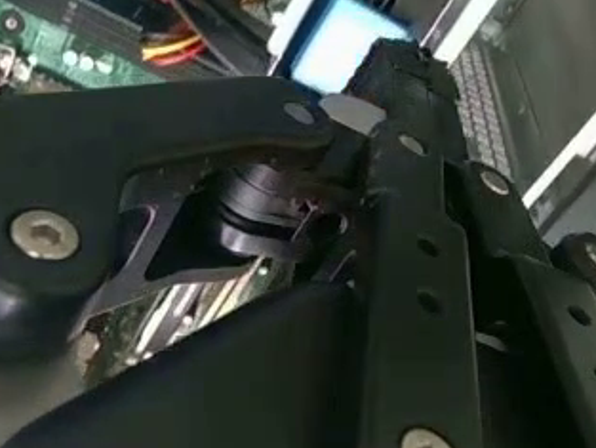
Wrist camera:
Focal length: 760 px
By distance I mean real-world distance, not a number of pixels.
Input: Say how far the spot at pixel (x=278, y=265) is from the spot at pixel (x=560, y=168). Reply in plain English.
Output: The distance from the spot at pixel (x=278, y=265) to the spot at pixel (x=560, y=168) is 4.2 inches.
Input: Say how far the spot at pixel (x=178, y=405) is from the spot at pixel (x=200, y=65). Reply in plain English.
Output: The distance from the spot at pixel (x=178, y=405) to the spot at pixel (x=200, y=65) is 11.4 inches.
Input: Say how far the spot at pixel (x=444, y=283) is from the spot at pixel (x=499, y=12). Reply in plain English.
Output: The distance from the spot at pixel (x=444, y=283) to the spot at pixel (x=499, y=12) is 11.0 inches.
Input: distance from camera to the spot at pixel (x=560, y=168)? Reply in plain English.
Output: The z-distance from the camera to the spot at pixel (x=560, y=168) is 7.6 inches.
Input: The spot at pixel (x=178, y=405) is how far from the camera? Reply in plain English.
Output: The distance from the camera to the spot at pixel (x=178, y=405) is 2.7 inches.
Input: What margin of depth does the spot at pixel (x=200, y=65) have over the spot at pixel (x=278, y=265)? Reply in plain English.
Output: Depth-wise, the spot at pixel (x=200, y=65) exceeds the spot at pixel (x=278, y=265) by 8.9 inches.
